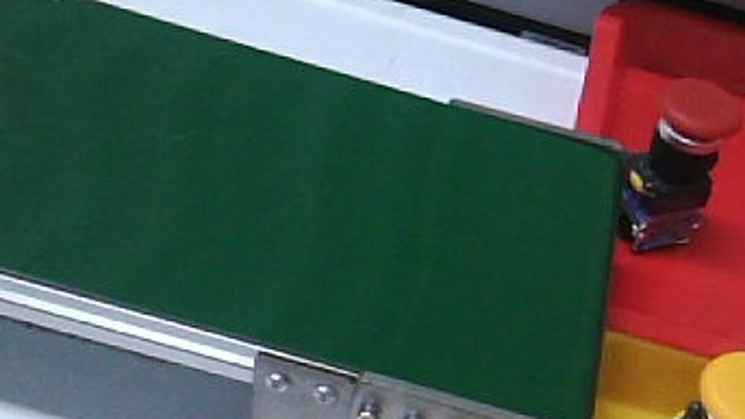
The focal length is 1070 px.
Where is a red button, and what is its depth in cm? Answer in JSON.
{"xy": [700, 109], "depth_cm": 46.1}
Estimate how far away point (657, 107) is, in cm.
58.3
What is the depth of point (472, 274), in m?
0.379
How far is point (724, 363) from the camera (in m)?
0.363
